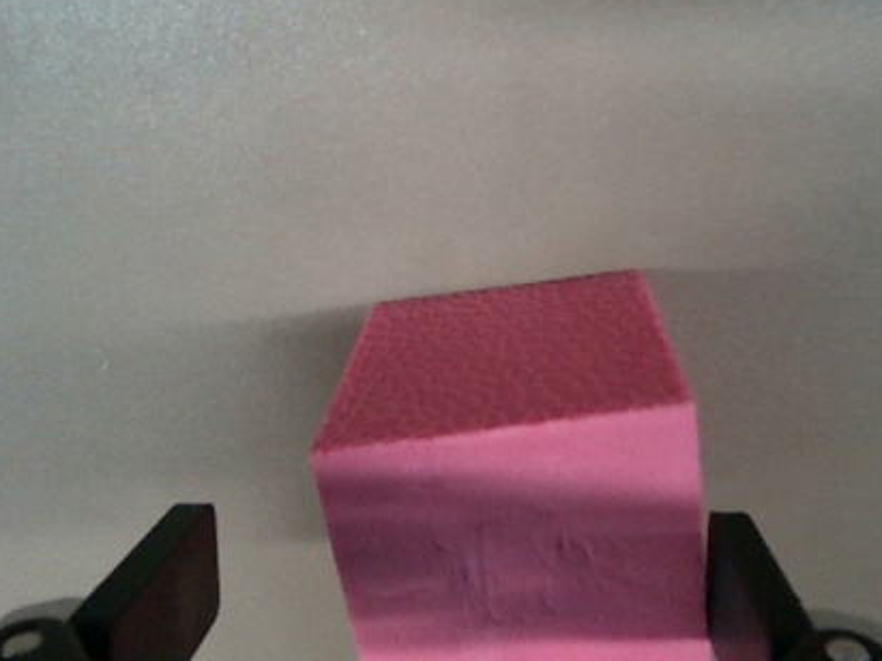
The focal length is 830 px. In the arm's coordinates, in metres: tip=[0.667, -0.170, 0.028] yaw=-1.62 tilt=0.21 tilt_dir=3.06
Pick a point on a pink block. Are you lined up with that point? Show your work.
Pink block: pixel (522, 520)
Spot straight below the gripper: (463, 555)
Offset right in the image ≈ 0.013 m
Offset up in the image ≈ 0.026 m
Image right, in the arm's axes = (cos(yaw), sin(yaw)) = (cos(-1.62), sin(-1.62)) = (-0.049, -0.999)
Image up, in the arm's axes = (-sin(yaw), cos(yaw)) = (0.999, -0.049)
Move = offset right × image right + offset up × image up = 0.013 × (-0.049, -0.999) + 0.026 × (0.999, -0.049) = (0.025, -0.014) m
New position = tip + move = (0.667, -0.170) + (0.025, -0.014) = (0.692, -0.184) m
Length of the move = √(0.025² + (-0.014)²) = 0.029 m
Lined up (within 0.02 m)? 0.029 ≥ 0.02, so no
